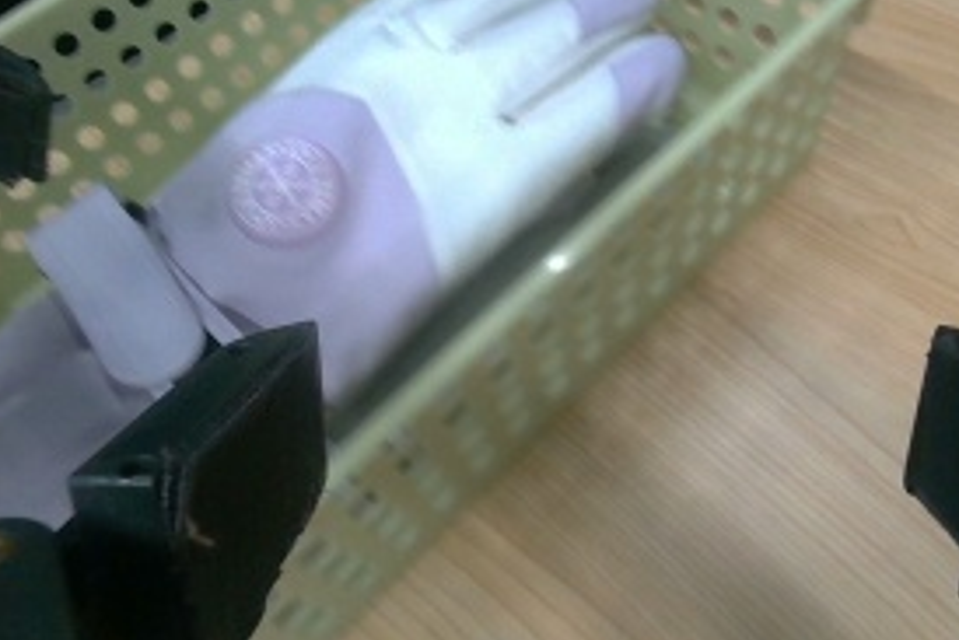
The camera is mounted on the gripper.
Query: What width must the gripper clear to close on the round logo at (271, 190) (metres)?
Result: approximately 0.029 m
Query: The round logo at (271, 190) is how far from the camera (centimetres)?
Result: approximately 19.9 cm
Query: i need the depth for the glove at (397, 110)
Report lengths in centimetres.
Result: approximately 20.8 cm
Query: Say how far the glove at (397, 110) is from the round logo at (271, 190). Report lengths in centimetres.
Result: approximately 4.0 cm
